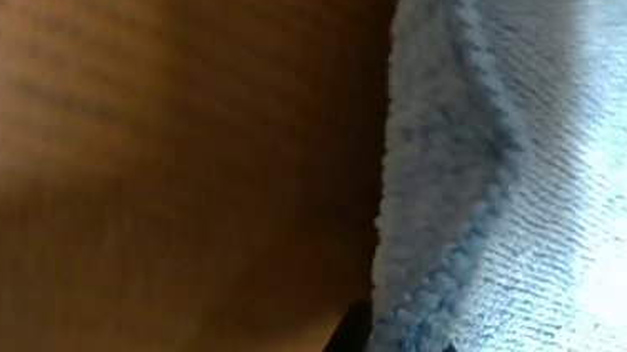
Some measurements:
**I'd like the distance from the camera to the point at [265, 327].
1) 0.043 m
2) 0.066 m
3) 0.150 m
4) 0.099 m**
4

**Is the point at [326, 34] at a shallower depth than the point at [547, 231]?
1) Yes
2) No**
1

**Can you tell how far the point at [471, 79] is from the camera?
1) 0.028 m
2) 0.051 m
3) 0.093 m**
3

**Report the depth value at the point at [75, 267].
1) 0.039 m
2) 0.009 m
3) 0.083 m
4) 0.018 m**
3

